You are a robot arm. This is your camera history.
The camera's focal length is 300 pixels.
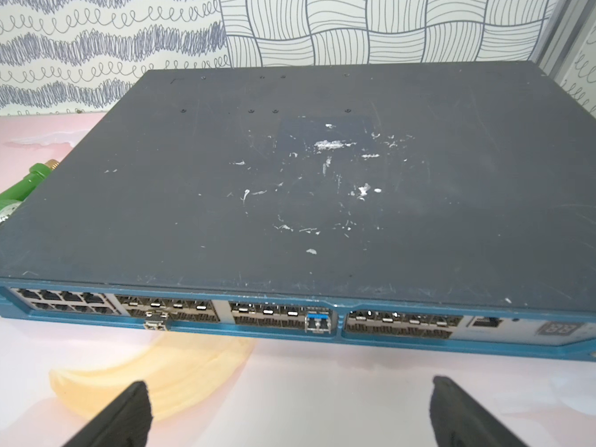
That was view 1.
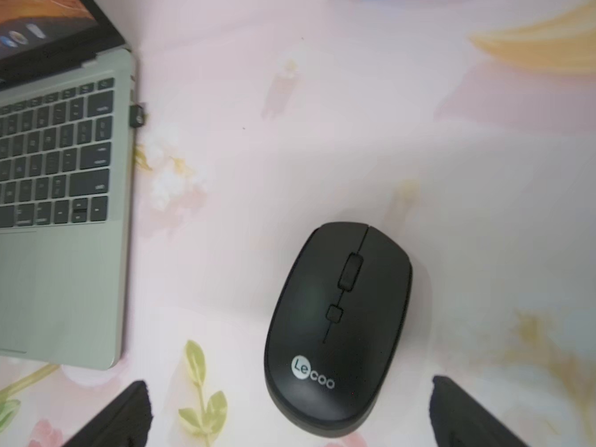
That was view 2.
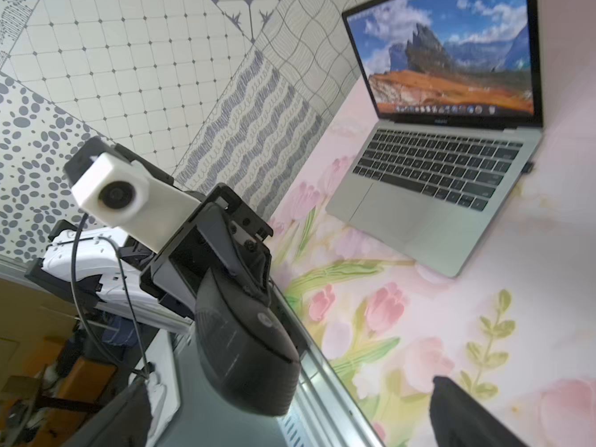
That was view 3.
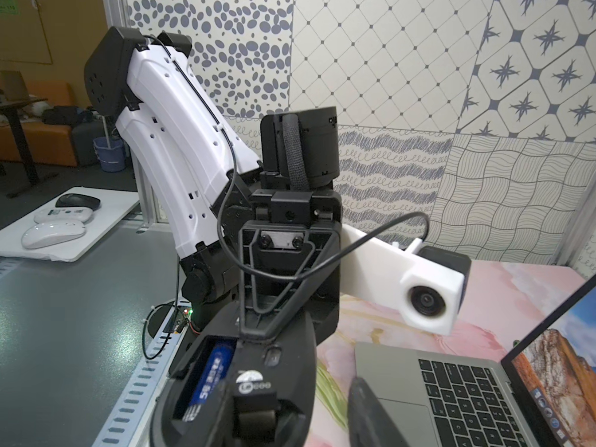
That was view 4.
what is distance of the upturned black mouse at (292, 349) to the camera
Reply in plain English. Relative to the camera, the upturned black mouse at (292, 349) sits at a depth of 13 centimetres.
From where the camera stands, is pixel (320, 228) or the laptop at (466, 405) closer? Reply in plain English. The nearer to the camera, of pixel (320, 228) and the laptop at (466, 405), is pixel (320, 228).
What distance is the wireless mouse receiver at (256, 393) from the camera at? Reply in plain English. The distance between the camera and the wireless mouse receiver at (256, 393) comes out to 10 centimetres.
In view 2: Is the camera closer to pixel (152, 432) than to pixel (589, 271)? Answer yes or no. No
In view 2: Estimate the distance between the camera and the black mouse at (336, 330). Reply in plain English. The z-distance from the camera to the black mouse at (336, 330) is 13 centimetres.
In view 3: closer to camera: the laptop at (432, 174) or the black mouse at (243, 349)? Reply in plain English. When the laptop at (432, 174) and the black mouse at (243, 349) are compared by distance to the camera, the closer is the black mouse.
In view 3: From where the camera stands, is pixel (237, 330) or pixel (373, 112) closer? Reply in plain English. Of pixel (373, 112) and pixel (237, 330), the one nearer the lens is pixel (237, 330).
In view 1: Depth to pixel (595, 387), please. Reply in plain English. Seen from the camera, pixel (595, 387) lies at a depth of 17 centimetres.
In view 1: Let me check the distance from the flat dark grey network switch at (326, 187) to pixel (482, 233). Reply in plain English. The segment joining the flat dark grey network switch at (326, 187) and pixel (482, 233) has a length of 10 centimetres.
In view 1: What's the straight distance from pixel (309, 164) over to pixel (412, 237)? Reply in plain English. The vector from pixel (309, 164) to pixel (412, 237) has a length of 9 centimetres.
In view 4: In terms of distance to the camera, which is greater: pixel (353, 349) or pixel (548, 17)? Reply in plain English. Between pixel (353, 349) and pixel (548, 17), the more distant from the lens is pixel (548, 17).
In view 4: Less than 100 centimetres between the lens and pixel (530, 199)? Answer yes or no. Yes
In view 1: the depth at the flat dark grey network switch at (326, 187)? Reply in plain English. The flat dark grey network switch at (326, 187) is at a depth of 22 centimetres.
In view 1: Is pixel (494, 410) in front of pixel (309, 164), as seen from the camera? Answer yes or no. Yes
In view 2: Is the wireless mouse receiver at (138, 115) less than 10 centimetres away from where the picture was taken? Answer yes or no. No
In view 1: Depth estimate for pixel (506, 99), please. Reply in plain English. The distance between the lens and pixel (506, 99) is 29 centimetres.
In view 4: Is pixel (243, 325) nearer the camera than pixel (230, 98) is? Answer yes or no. Yes
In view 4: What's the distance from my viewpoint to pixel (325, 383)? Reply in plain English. The camera is separated from pixel (325, 383) by 42 centimetres.
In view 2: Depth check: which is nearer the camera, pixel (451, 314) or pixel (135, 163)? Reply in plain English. When pixel (451, 314) and pixel (135, 163) are compared by distance to the camera, the closer is pixel (451, 314).
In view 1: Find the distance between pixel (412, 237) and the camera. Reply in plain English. Pixel (412, 237) appears at a camera distance of 18 centimetres.
